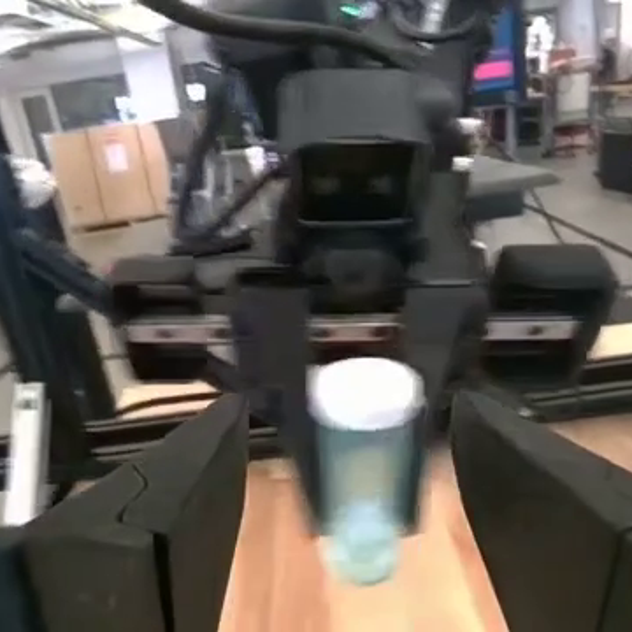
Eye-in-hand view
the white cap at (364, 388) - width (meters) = 0.030
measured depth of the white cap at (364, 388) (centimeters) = 14.9
